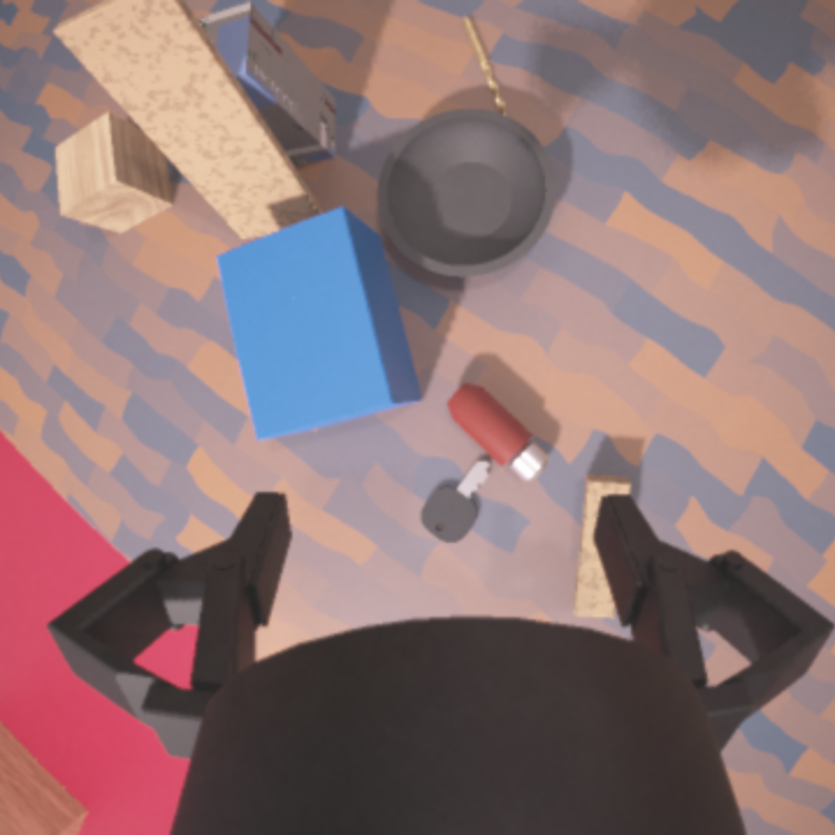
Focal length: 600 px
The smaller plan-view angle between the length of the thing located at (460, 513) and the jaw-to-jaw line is 55 degrees.
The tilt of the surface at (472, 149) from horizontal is 35 degrees.
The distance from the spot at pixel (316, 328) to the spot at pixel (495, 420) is 3 inches.
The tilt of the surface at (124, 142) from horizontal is 89 degrees.
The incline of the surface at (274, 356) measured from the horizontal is 0 degrees.
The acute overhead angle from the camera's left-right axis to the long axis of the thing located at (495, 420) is 43 degrees.
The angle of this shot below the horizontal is 77 degrees.
